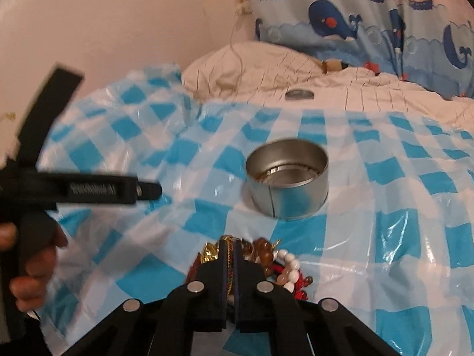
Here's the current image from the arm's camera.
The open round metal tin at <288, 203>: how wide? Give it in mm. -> ~88mm
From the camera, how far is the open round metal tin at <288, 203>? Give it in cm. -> ~20.5cm
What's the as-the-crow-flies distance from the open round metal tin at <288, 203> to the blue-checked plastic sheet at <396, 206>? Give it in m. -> ~0.122m
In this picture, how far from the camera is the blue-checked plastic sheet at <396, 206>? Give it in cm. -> ~16.2cm
